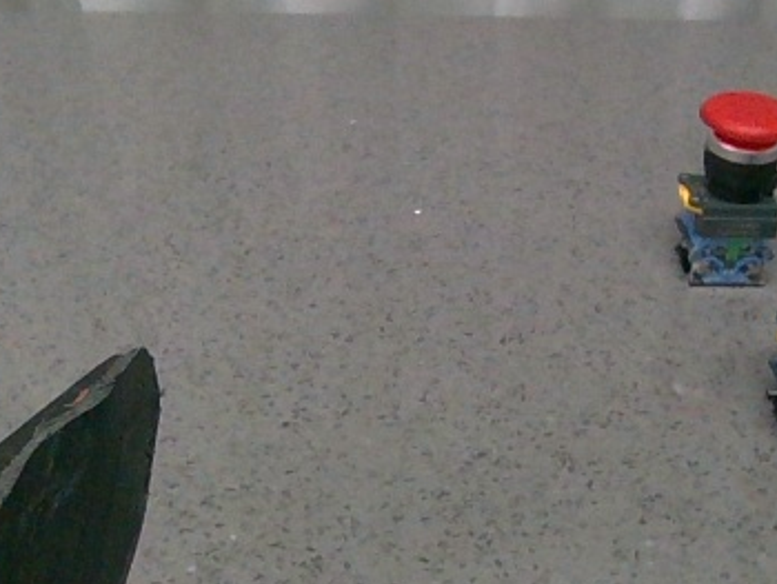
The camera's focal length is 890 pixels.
(1) how far from the red-capped button at x=747, y=121 are the gripper tips right now
Reply in plain English.
Solution: Distance is 26.9 centimeters.
